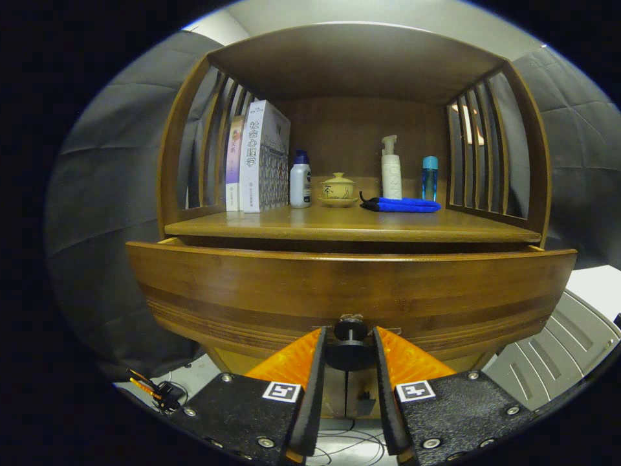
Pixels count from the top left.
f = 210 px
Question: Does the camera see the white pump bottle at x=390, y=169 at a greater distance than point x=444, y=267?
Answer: yes

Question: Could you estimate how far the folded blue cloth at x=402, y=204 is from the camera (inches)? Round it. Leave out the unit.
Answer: 14

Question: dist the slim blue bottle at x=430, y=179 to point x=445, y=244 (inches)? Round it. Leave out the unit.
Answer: 11

